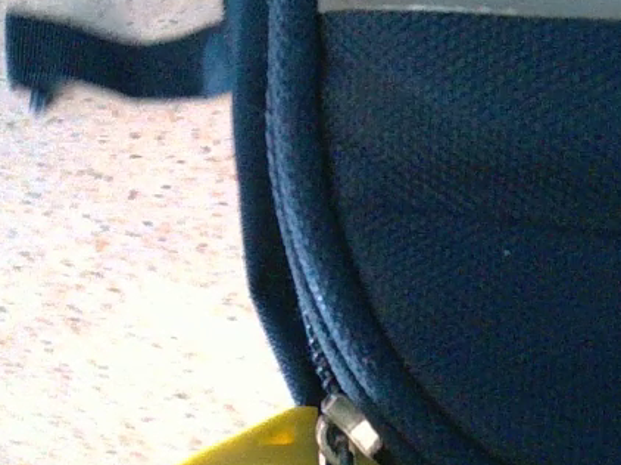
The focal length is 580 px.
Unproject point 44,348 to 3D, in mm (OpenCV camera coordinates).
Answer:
(-108, 47, 238)

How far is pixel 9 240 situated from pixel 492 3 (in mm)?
227

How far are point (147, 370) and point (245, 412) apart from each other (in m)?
0.042

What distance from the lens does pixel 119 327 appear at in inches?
8.82

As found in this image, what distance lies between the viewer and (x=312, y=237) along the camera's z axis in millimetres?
76

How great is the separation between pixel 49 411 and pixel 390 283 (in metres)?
0.213

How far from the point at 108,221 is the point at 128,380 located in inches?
2.42

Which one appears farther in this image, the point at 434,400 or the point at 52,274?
the point at 52,274

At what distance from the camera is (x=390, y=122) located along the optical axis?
0.075 meters

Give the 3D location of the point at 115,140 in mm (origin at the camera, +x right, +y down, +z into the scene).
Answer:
(-74, -35, 221)

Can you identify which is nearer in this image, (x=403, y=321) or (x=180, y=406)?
(x=403, y=321)

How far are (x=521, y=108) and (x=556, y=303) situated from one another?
0.082ft

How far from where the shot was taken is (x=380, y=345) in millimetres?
72

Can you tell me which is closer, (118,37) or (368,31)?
(368,31)

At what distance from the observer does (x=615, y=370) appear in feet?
0.225

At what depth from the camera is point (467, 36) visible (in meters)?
0.074

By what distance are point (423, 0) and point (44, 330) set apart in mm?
215

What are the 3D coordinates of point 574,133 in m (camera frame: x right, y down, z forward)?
(0.033, -0.012, 0.070)

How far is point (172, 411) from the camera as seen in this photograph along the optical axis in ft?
0.712

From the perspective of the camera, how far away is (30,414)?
24.2 centimetres

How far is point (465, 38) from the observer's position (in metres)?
0.074
